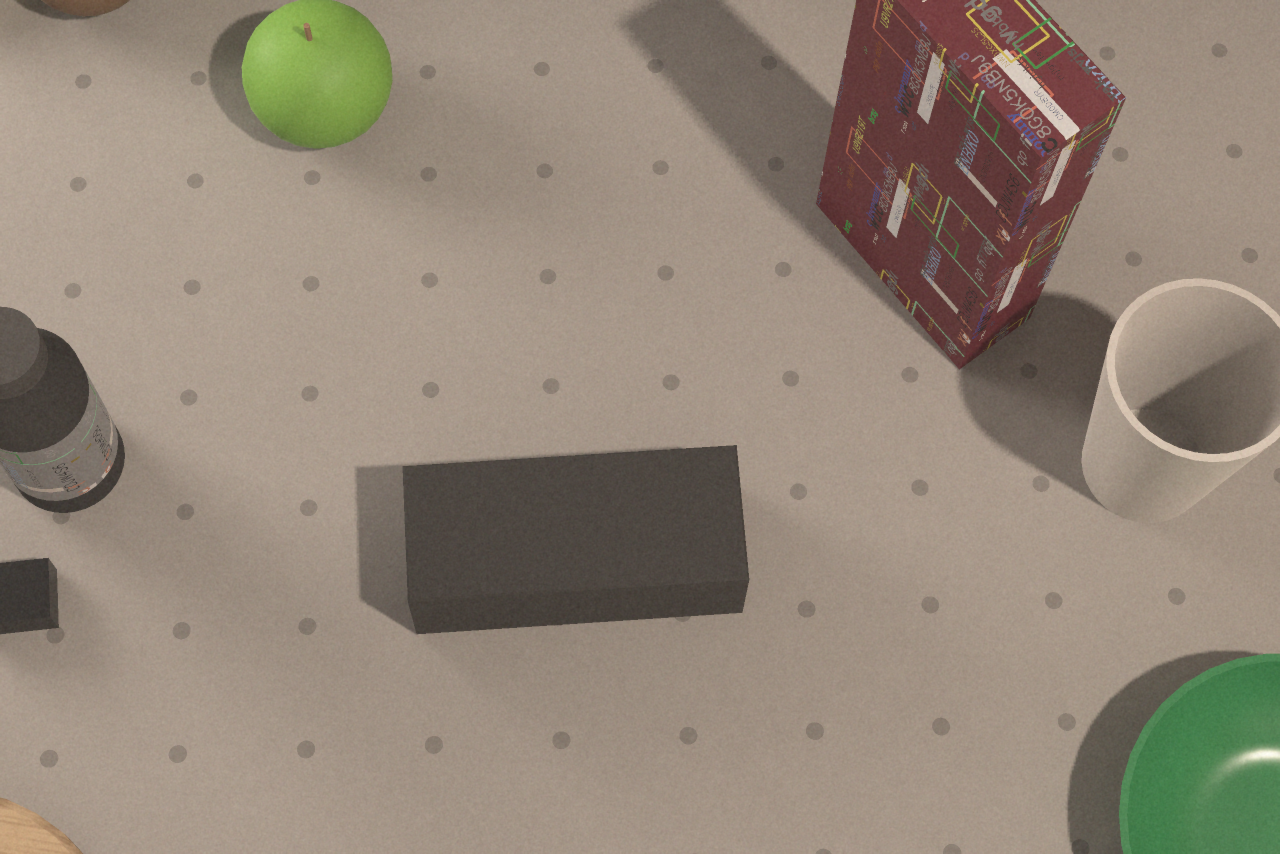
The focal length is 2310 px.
[request] What's the spatial distance between the cup near <1185, 395> and the box near <963, 157> (cm)? Roughly is fine.
[reply] 16
[request] Guess how far the cup near <1185, 395> is from the lens. In cm, please. Roughly is fine.
[reply] 91
[request] How far into the scene is the point at <843, 236>, counting from the camera (cm)? Roughly is fine.
[reply] 96
[request] How much distance lies between the point at <844, 24> and the point at <80, 573>, point to point (cm)? Roughly is fine.
[reply] 39
[request] Between the point at <822, 195> and the box near <963, 157>, which is nearer the lens?
[reply] box near <963, 157>
